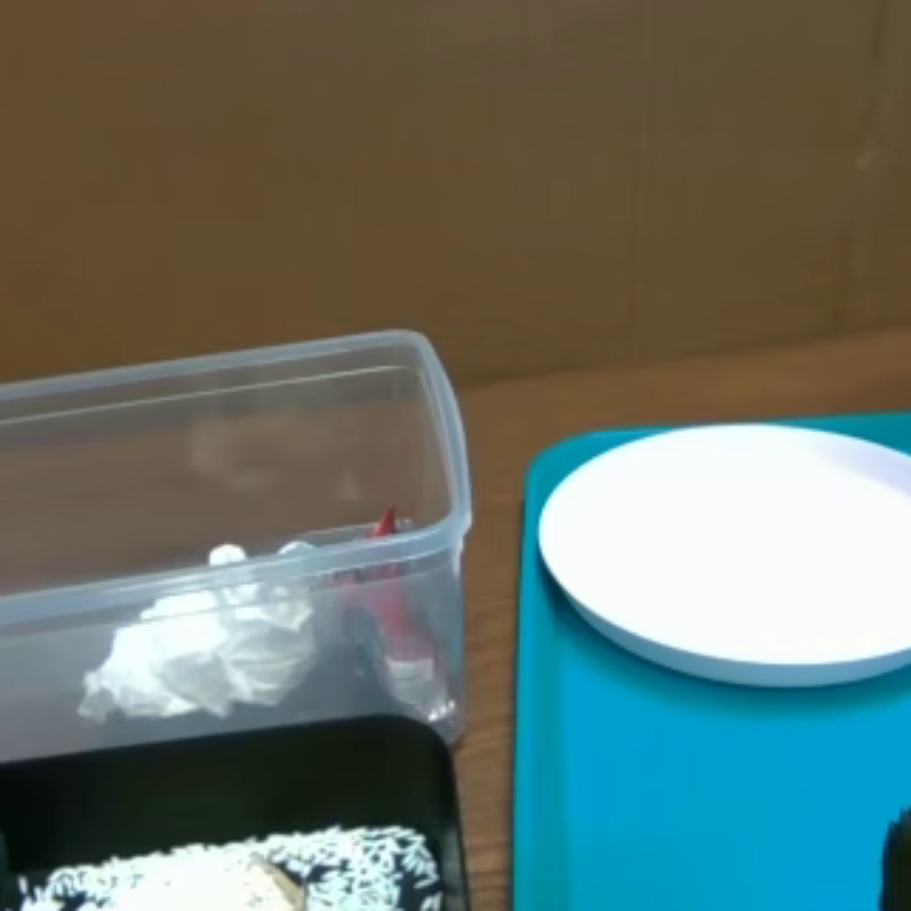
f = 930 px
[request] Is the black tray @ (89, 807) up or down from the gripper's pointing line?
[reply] down
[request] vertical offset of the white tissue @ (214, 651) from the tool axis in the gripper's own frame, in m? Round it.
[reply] 0.09 meters down
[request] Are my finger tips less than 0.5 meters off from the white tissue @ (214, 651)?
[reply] yes
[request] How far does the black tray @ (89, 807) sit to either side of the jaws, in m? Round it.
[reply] 0.11 meters left
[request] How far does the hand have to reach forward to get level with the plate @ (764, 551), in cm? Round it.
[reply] approximately 29 centimeters
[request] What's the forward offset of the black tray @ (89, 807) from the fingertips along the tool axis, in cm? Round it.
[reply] approximately 15 centimeters
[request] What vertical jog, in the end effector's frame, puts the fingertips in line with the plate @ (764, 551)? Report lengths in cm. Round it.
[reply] 12 centimeters down
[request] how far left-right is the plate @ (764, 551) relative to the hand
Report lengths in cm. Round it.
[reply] 14 centimeters right
